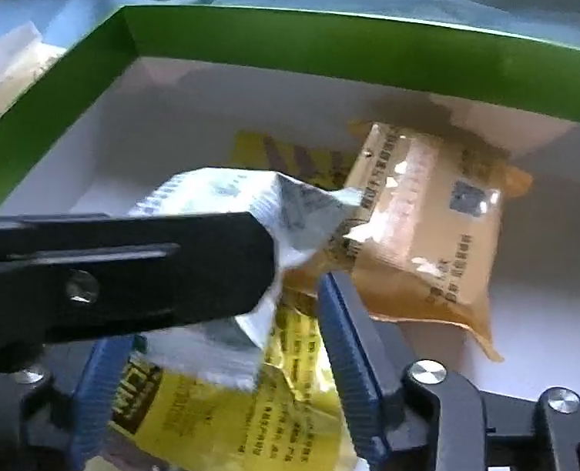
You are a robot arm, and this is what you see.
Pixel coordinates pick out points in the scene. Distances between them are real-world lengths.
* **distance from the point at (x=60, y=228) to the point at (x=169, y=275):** 1.8 cm
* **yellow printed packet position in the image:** (x=234, y=426)
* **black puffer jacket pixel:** no black puffer jacket in view
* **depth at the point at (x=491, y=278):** 18.1 cm
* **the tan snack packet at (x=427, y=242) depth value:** 15.7 cm
